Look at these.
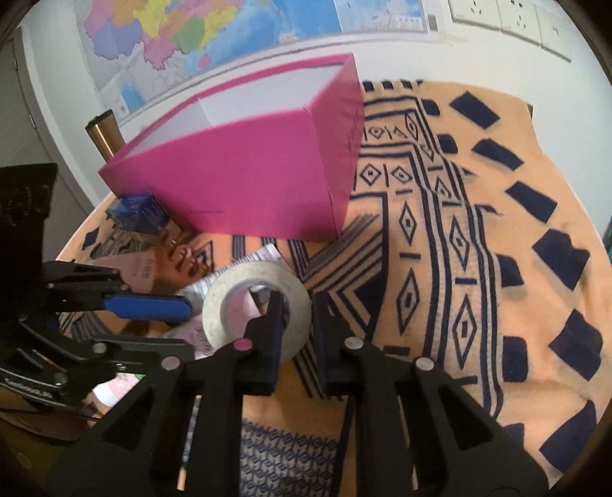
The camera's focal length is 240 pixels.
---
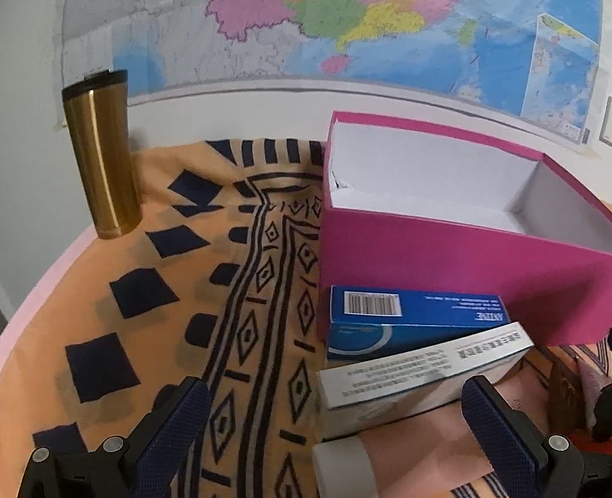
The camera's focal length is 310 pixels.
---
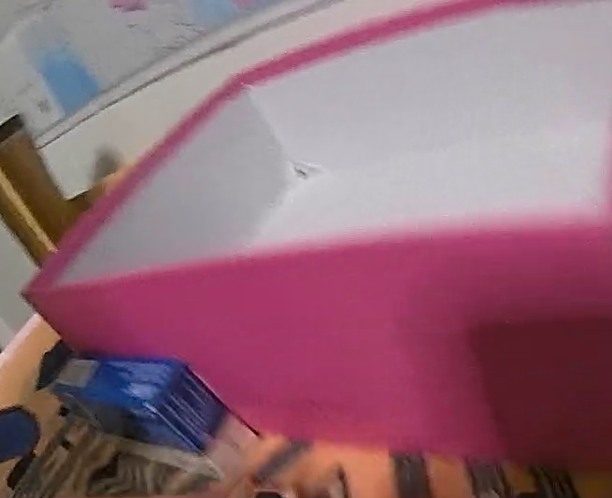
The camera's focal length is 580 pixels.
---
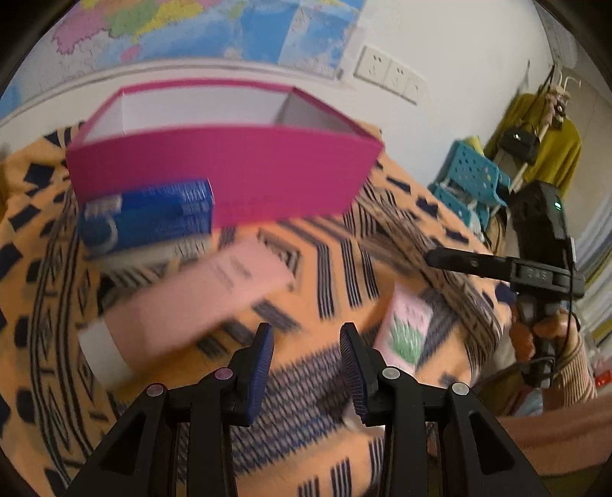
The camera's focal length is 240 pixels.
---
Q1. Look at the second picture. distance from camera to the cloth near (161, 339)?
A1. Measured from the camera, the cloth near (161, 339) is 8.1 inches away.

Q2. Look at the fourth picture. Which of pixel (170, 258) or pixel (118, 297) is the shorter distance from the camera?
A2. Of pixel (170, 258) and pixel (118, 297), the one in front from the camera's view is pixel (118, 297).

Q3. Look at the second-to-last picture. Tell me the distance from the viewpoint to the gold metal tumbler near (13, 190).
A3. The distance between the camera and the gold metal tumbler near (13, 190) comes out to 20.7 inches.

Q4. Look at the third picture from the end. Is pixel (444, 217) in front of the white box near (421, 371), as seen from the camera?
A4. No.

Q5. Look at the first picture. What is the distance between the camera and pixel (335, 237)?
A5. In camera coordinates, pixel (335, 237) has a depth of 7.0 inches.

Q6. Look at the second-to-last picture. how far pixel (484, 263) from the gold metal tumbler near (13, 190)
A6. A string stretched from pixel (484, 263) to the gold metal tumbler near (13, 190) would measure 20.7 inches.

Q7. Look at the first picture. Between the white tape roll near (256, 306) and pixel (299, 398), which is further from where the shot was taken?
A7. Seen from the camera, of pixel (299, 398) and the white tape roll near (256, 306) the further one is the white tape roll near (256, 306).

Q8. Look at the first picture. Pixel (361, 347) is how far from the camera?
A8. Pixel (361, 347) sits 3.0 inches from the camera.

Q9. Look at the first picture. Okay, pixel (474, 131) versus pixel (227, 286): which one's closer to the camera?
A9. Comparing how far pixel (474, 131) and pixel (227, 286) are from the camera, the nearer is pixel (227, 286).

